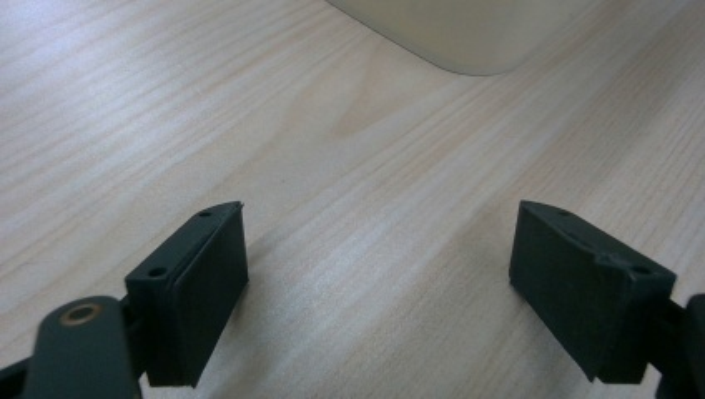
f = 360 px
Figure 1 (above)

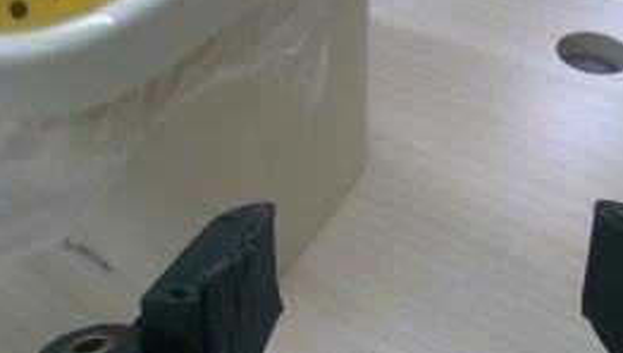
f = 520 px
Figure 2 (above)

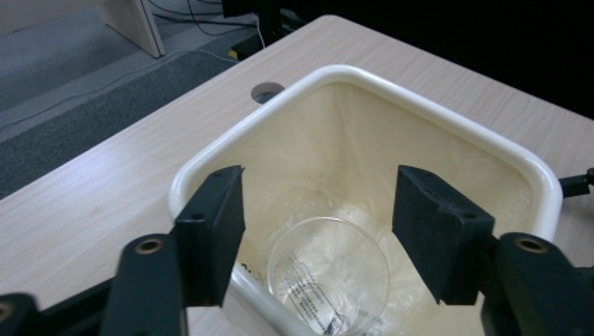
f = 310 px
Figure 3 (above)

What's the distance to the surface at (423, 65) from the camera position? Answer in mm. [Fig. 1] Roughly 149 mm.
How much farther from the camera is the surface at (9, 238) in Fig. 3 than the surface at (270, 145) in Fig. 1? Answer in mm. 159 mm.
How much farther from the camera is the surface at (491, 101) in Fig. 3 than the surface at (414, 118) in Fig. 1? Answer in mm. 294 mm.
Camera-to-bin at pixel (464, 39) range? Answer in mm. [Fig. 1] Roughly 132 mm.
